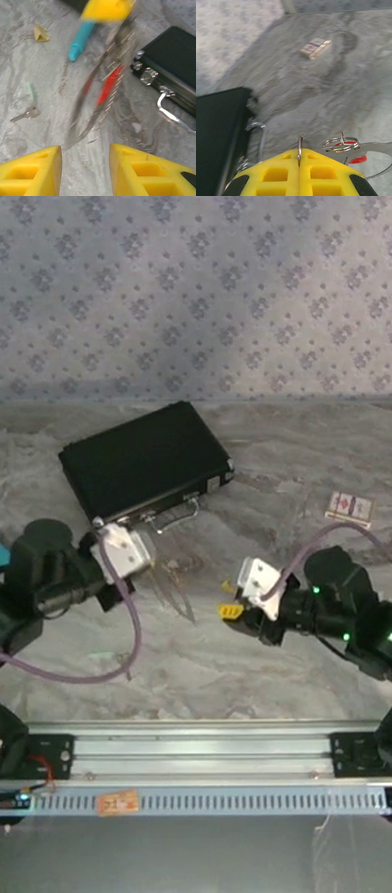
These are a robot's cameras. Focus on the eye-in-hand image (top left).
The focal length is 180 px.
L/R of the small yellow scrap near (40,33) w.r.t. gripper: Left
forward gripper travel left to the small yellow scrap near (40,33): 39.9 centimetres
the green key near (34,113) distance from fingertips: 26.0 centimetres
